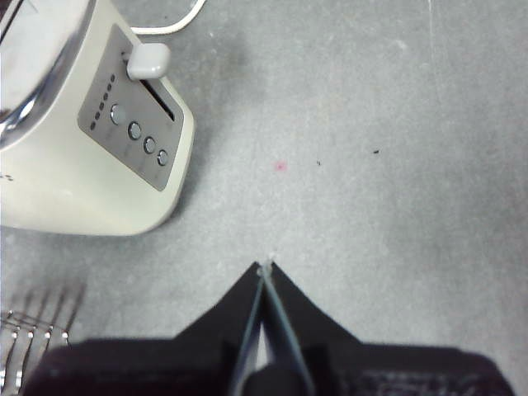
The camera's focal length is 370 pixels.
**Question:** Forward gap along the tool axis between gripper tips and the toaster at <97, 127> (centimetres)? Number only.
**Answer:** 12.8

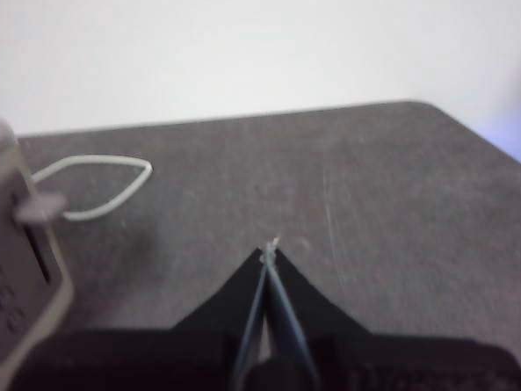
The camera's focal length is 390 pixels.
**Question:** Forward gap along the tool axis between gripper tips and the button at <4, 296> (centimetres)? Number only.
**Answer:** 9.4

